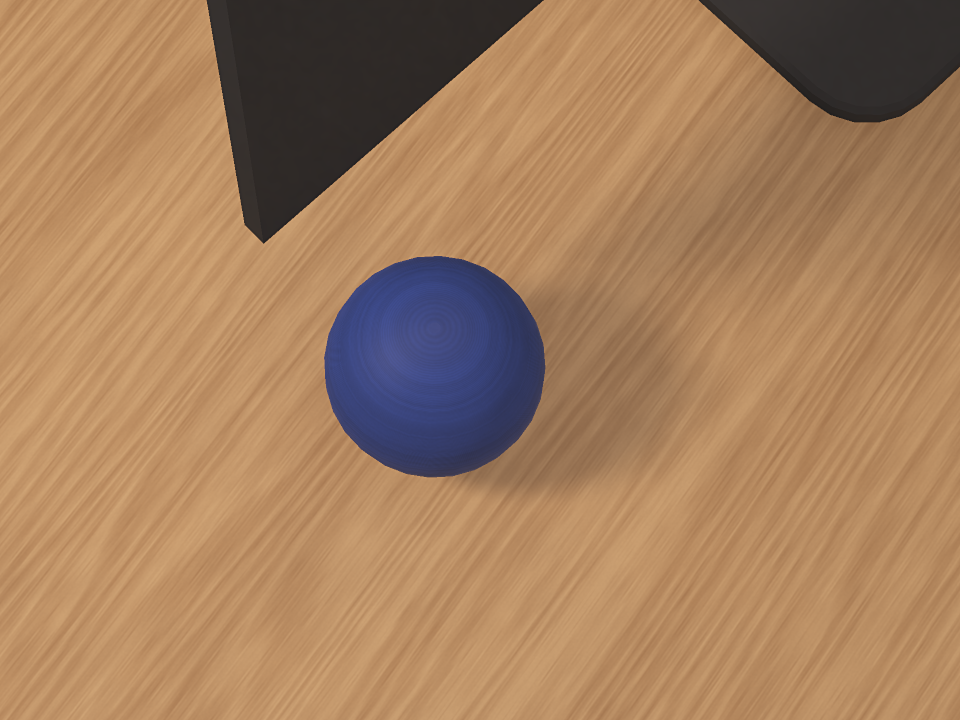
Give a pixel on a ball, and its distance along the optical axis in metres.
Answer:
[434, 366], 0.801 metres

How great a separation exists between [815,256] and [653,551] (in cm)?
11.2

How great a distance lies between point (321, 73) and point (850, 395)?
0.760 ft

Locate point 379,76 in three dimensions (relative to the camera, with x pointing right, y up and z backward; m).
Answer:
(-0.027, 0.078, -0.756)

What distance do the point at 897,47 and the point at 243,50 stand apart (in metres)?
0.30

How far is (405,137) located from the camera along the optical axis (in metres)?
0.90

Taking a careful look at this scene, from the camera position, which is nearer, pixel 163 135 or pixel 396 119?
pixel 396 119

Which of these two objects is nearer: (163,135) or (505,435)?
(505,435)

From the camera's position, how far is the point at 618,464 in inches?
33.84

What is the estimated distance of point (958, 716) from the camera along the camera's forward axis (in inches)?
32.84

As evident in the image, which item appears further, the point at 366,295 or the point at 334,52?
the point at 366,295

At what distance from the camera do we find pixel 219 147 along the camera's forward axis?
0.89 metres

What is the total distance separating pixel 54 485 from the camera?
2.804 feet

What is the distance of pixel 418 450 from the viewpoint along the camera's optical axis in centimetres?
81.2

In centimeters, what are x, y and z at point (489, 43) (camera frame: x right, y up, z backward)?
(0.3, 9.2, -80.4)

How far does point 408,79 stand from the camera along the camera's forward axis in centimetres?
77.5

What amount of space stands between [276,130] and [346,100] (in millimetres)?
30

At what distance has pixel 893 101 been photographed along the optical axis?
2.927ft
